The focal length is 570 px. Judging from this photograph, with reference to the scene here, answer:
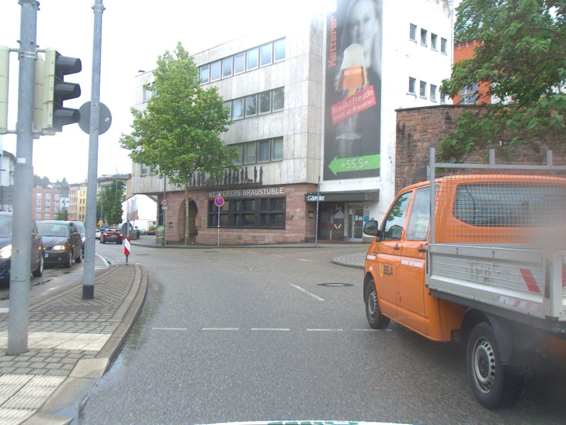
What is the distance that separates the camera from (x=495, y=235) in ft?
17.6

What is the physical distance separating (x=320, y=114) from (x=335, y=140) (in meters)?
2.22

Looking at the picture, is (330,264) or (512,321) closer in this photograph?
(512,321)

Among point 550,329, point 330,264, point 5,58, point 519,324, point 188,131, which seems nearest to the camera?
point 550,329

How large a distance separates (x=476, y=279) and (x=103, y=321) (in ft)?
18.0

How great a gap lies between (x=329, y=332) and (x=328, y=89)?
31750 millimetres

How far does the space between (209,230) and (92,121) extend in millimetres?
36056

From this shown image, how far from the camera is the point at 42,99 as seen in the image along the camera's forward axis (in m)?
6.36

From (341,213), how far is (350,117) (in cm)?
587

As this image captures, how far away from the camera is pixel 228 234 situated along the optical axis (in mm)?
44060

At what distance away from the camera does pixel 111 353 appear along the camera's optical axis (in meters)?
6.42

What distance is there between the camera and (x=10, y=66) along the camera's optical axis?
610 centimetres

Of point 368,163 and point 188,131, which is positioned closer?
point 368,163

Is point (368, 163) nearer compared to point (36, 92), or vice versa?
point (36, 92)

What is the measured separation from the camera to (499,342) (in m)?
4.53

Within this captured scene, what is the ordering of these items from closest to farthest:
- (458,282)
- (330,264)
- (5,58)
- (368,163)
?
1. (458,282)
2. (5,58)
3. (330,264)
4. (368,163)

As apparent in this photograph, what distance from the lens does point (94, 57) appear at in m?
9.97

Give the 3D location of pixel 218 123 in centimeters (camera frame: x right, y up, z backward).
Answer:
(-467, 612, -4115)

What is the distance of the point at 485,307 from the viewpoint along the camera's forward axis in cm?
451

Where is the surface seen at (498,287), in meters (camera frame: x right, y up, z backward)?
(1.67, -0.55, -4.40)

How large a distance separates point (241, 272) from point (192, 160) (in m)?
21.1

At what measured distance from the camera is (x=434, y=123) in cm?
3214

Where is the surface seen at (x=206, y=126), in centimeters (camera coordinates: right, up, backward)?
(-547, 584, -4089)
